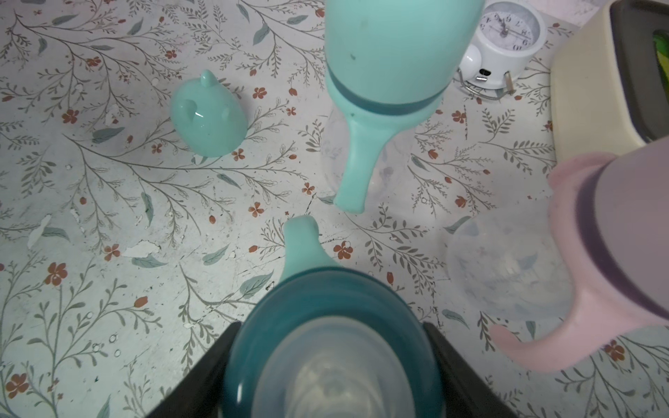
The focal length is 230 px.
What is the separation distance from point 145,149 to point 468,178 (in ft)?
1.14

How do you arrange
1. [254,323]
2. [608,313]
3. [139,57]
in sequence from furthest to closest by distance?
[139,57] → [608,313] → [254,323]

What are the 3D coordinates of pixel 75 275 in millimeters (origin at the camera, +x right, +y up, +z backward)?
(-228, -59, -207)

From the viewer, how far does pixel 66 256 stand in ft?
0.69

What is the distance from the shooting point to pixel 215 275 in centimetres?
21.1

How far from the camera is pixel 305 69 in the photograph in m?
0.29

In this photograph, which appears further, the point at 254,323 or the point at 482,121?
the point at 482,121

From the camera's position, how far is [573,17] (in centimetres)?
34.8

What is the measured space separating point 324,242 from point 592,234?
0.565ft

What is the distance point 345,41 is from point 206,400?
0.417 ft

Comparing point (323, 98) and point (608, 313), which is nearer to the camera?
point (608, 313)

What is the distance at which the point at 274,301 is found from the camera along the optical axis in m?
0.07

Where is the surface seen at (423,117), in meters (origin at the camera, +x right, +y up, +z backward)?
(0.049, 0.043, -0.123)

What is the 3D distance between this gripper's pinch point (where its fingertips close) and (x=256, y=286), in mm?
134

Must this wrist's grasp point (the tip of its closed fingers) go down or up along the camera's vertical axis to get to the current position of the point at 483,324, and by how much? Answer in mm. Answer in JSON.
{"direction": "down", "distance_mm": 47}

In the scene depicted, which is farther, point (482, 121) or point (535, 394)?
point (482, 121)

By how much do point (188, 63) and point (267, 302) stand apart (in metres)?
0.33

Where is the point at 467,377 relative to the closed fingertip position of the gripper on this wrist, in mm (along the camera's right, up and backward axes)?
(39, 3, 27)

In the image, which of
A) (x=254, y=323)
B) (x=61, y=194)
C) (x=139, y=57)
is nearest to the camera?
(x=254, y=323)

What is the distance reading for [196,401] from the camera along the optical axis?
6.4cm

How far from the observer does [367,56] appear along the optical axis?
0.313 feet

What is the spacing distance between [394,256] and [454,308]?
65 millimetres

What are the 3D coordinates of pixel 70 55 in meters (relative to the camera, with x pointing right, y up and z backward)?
(-0.323, 0.172, -0.288)

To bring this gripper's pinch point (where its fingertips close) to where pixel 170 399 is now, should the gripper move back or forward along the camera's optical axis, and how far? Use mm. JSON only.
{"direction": "back", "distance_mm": 33}

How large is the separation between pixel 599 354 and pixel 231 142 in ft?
1.25

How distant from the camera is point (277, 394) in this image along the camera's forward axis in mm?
63

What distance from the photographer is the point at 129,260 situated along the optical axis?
21.3cm
